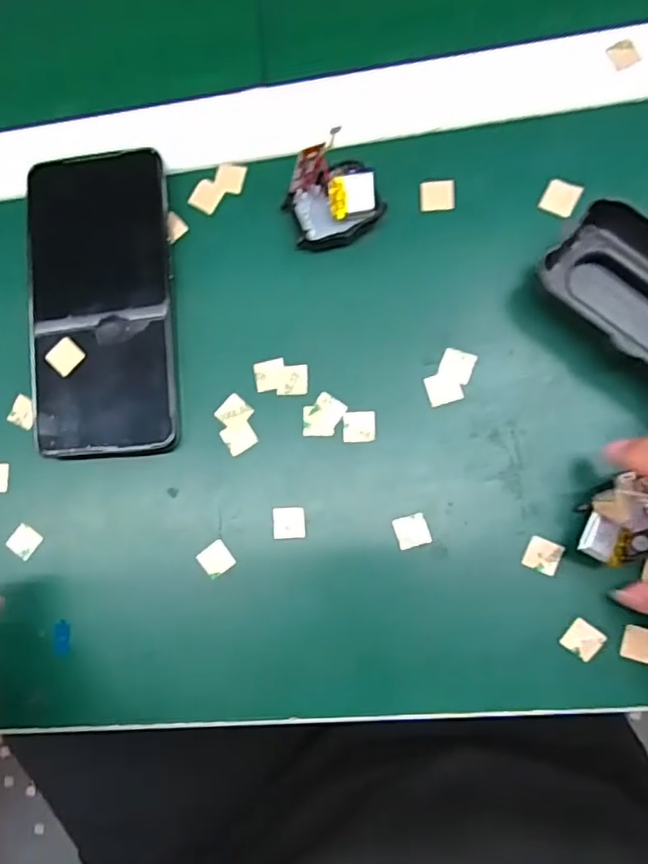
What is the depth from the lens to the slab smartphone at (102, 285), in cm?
32.4
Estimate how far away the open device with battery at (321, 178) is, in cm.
30.2
